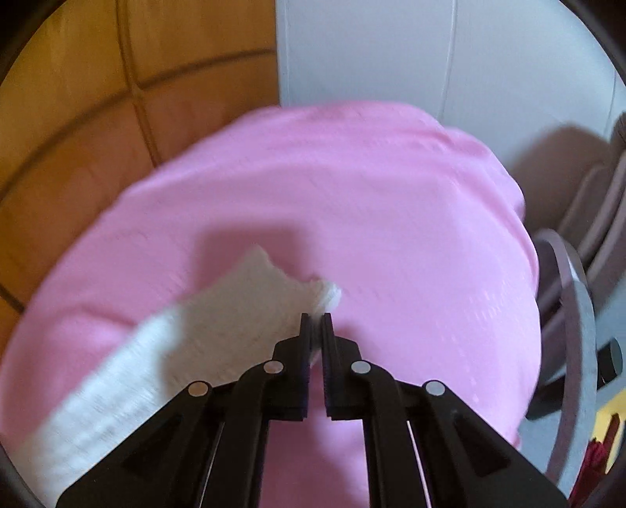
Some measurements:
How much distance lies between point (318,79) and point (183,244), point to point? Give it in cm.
53.2 centimeters
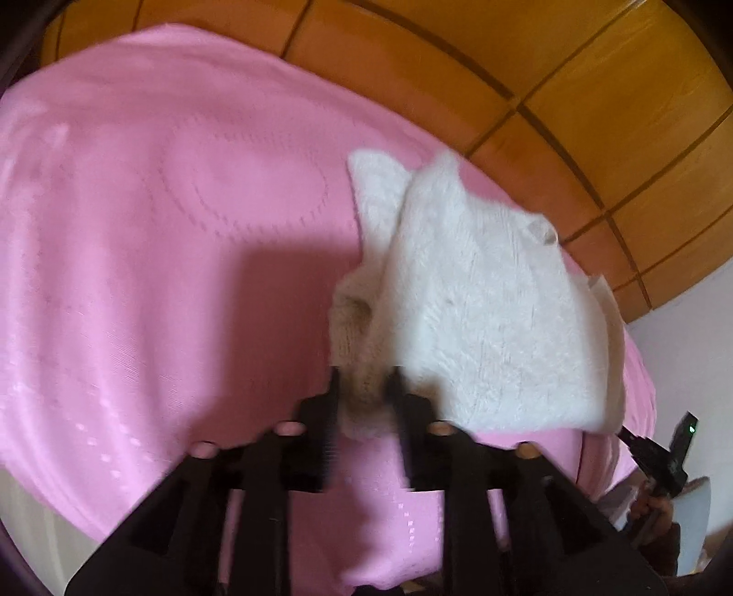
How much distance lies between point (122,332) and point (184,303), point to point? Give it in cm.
3.6 centimeters
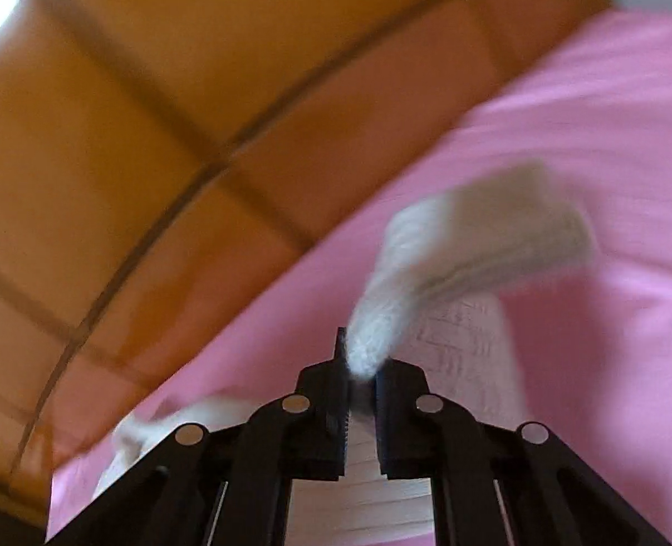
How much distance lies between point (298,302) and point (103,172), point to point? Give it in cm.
29.0 centimeters
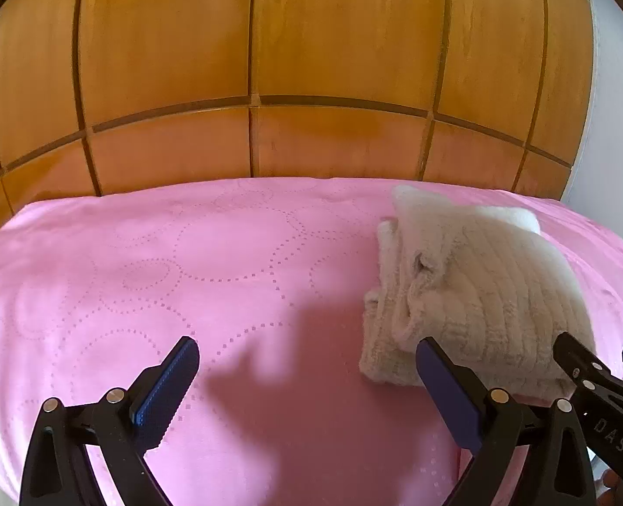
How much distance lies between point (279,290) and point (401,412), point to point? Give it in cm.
15.0 centimeters
